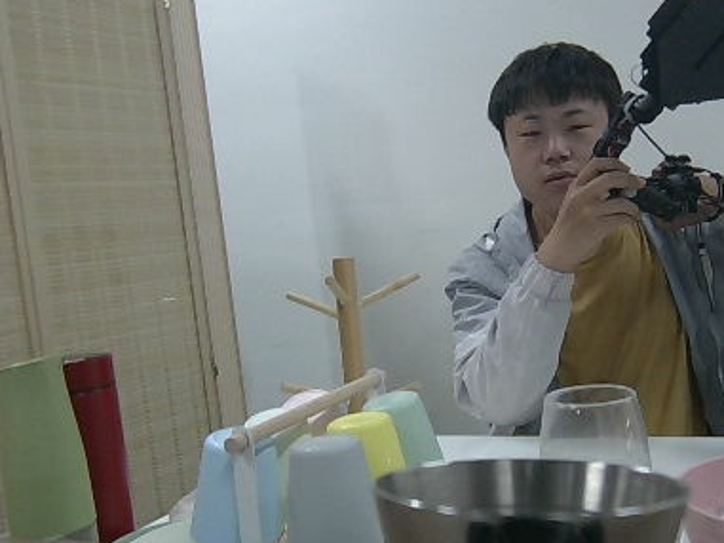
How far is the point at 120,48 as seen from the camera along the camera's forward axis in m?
1.83

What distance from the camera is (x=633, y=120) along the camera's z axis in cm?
109.9

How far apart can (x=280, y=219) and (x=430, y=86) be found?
621 mm

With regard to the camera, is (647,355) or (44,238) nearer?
(647,355)

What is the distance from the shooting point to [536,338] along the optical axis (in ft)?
3.67

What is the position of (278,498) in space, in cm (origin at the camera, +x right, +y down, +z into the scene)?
(-6.7, 18.2, 71.2)

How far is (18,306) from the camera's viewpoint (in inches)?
62.28

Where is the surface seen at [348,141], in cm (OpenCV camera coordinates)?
(-3.6, -38.0, 263.2)

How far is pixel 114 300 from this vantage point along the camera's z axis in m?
1.78

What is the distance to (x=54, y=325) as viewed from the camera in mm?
1650

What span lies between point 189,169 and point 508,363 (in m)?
1.04

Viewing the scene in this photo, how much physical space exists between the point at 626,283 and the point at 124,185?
1.04 metres

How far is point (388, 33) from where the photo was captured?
8.350 ft

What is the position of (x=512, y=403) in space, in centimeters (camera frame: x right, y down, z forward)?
(20.5, 18.1, 119.1)

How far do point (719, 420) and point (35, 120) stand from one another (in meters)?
1.26

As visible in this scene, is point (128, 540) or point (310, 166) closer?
point (128, 540)

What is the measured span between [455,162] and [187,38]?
78.9cm

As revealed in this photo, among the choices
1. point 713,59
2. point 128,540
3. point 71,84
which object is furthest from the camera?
point 71,84

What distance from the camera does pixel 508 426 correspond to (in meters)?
1.24

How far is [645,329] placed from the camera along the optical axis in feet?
4.00

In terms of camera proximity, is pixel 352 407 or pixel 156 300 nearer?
pixel 352 407

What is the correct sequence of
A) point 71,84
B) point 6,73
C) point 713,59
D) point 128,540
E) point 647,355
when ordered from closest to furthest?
point 128,540, point 713,59, point 647,355, point 6,73, point 71,84

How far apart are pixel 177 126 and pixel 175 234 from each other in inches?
9.02
